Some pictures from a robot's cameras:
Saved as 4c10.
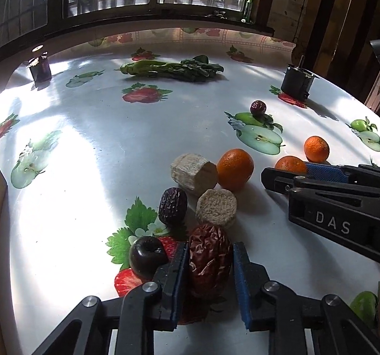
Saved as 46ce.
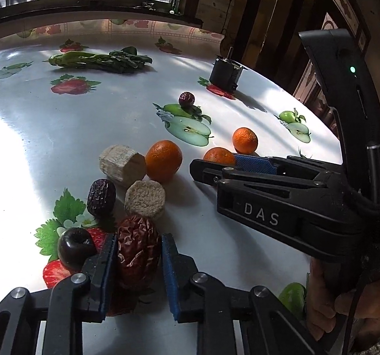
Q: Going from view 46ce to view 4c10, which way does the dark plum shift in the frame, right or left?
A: right
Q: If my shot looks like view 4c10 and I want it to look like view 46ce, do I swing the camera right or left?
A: right
